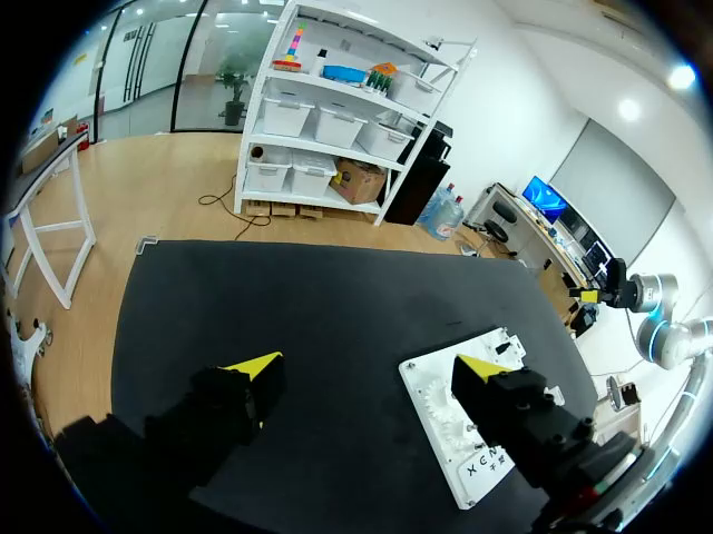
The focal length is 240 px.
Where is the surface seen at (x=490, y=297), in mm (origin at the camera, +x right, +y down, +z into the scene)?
(309, 64, 529)

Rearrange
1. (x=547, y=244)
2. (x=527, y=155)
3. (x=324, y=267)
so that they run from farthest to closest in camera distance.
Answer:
1. (x=527, y=155)
2. (x=547, y=244)
3. (x=324, y=267)

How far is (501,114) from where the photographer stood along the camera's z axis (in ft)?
5.59

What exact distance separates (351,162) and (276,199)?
0.57m

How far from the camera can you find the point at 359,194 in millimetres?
1604

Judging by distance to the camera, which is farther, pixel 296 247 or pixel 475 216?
pixel 475 216

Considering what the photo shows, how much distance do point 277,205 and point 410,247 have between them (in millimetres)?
1059

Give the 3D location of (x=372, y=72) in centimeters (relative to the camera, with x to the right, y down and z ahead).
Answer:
(3.2, -118.4, 102.1)

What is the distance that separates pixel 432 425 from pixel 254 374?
0.25 meters

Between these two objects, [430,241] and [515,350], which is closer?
[515,350]

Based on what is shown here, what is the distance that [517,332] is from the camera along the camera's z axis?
0.48m

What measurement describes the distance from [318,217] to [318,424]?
1.53 meters

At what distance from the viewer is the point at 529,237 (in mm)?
2596

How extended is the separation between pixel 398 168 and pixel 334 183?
0.48 metres

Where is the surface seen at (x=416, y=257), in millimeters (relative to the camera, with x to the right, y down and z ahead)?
(105, -31, 500)

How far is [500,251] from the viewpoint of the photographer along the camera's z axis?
2570 mm

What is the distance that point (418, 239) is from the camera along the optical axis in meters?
1.98

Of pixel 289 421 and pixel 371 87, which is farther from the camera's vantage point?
pixel 371 87

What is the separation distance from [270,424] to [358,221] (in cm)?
171.3

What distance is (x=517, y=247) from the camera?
2.77 metres

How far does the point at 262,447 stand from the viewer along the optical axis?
0.16 meters

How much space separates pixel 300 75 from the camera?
0.87m

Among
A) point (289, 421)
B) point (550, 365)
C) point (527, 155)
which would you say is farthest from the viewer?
point (527, 155)
